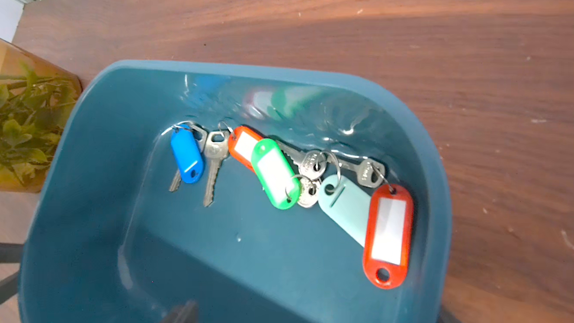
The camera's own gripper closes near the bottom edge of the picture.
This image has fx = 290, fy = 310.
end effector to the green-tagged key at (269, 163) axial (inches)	4
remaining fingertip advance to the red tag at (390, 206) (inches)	2
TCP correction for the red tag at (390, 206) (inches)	right by 2 / up by 0
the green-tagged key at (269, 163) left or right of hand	left
